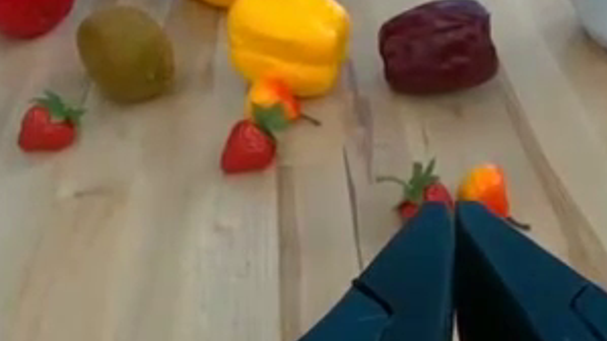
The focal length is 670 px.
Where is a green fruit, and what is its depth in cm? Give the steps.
Pixel: (124, 45)
Opposite edges: (105, 10), (149, 97)
Span in the image = √((149 - 105)² + (97 - 10)²) = 97 px
Actual span ≈ 6.7 cm
Depth = focal length × actual span / span in the image = 670 × 6.7 / 97 = 46.3 cm
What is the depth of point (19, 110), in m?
0.448
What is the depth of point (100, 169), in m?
0.410
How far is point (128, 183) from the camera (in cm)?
40.2
